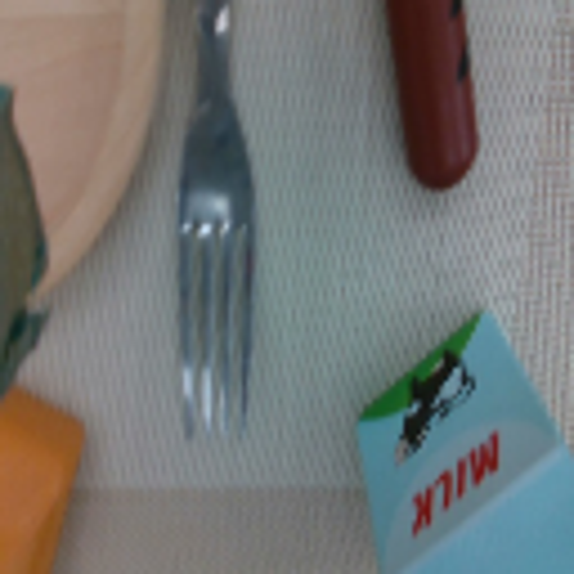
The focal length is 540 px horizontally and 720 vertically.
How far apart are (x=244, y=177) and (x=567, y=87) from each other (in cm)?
9.0

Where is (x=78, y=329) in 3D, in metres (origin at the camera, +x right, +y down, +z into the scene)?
(-0.061, 0.008, 0.162)

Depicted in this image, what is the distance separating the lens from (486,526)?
12.0cm

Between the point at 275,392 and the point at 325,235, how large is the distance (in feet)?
0.13

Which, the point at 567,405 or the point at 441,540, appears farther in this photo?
the point at 567,405

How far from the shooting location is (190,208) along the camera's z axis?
15.4 cm

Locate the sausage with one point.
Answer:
(437, 91)

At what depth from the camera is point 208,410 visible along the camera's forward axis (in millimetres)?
168

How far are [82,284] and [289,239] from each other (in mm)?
61

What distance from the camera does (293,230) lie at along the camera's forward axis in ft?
0.52

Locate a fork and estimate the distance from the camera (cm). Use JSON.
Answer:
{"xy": [208, 226], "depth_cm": 15.5}

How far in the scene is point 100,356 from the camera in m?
0.16

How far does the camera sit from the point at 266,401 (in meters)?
0.17

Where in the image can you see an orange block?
(33, 482)

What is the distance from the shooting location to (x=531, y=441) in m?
0.12

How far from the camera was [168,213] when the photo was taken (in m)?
0.16

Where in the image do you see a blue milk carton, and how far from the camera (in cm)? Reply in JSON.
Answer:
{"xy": [468, 459], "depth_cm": 13.0}

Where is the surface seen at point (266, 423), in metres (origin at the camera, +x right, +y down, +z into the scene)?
(-0.006, 0.031, 0.170)
